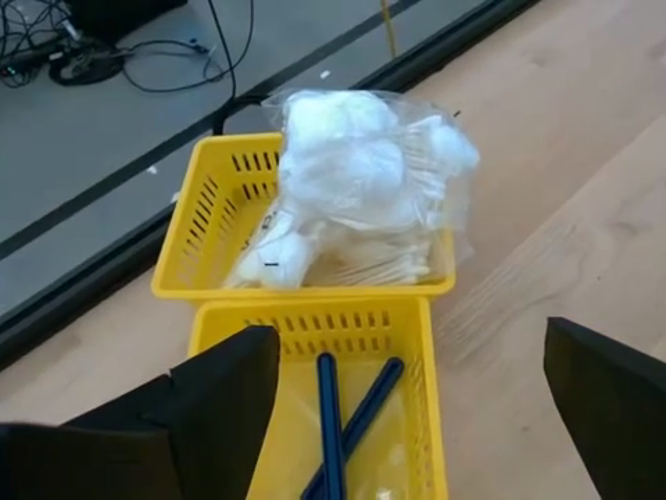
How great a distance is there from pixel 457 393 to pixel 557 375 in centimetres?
15.3

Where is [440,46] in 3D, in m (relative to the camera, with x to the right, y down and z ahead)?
(0.090, -0.169, 0.368)

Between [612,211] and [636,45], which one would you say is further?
[636,45]

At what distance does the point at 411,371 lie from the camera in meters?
0.228

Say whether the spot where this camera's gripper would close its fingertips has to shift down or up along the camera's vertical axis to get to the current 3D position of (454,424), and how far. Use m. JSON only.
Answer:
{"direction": "down", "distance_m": 0.071}

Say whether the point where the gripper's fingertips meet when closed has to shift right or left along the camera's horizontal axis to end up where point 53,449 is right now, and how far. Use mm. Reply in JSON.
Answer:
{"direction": "left", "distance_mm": 44}

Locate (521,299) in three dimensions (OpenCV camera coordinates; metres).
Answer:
(0.112, 0.029, 0.260)

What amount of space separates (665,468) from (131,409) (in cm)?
8.0

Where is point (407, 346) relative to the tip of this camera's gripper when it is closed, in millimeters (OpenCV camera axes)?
(20, 31, 126)

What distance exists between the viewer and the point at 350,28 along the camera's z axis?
183.7 centimetres

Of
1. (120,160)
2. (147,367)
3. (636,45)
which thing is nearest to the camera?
(147,367)

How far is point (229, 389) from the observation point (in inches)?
3.04

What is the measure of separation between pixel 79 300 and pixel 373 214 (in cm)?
20.3

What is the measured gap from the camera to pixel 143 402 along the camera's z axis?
0.067 metres

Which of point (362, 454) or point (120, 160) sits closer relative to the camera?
point (362, 454)

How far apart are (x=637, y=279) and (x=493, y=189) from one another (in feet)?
0.346

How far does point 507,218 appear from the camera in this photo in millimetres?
290

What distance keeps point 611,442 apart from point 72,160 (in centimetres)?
191.1

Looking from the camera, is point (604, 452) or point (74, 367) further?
point (74, 367)

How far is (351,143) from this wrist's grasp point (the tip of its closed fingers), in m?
0.110

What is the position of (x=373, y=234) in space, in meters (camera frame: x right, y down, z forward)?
(0.020, -0.008, 0.219)

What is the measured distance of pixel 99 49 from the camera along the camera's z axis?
198.7 centimetres

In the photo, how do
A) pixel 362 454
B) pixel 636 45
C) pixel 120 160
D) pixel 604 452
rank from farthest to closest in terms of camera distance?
pixel 120 160, pixel 636 45, pixel 362 454, pixel 604 452

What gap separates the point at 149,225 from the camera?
30.7 centimetres

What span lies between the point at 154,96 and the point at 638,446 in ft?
6.501

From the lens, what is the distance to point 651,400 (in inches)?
2.62

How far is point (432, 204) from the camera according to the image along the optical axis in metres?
0.220
